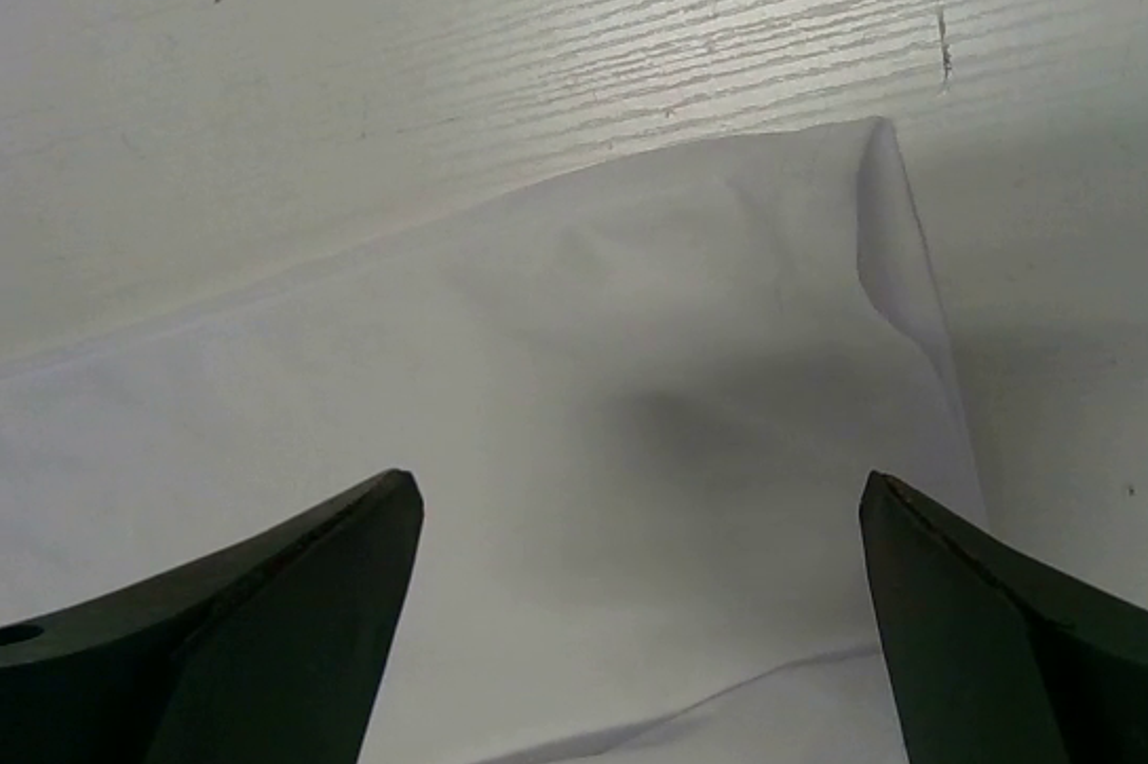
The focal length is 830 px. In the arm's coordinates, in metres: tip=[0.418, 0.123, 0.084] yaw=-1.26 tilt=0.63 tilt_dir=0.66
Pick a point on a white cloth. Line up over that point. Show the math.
White cloth: at (638, 376)
Spot straight below the gripper: (714, 388)
Offset right in the image ≈ -0.021 m
Offset up in the image ≈ 0.001 m
Image right, in the arm's axes = (cos(yaw), sin(yaw)) = (cos(-1.26), sin(-1.26)) = (0.306, -0.952)
Image up, in the arm's axes = (-sin(yaw), cos(yaw)) = (0.952, 0.306)
Move = offset right · image right + offset up · image up = -0.021 · (0.306, -0.952) + 0.001 · (0.952, 0.306) = (-0.005, 0.020) m
New position = tip + move = (0.418, 0.123) + (-0.005, 0.020) = (0.413, 0.143) m
Length of the move = √((-0.005)² + 0.020²) = 0.021 m
Lined up to begin with (within 0.02 m)? 0.021 ≥ 0.02, so no
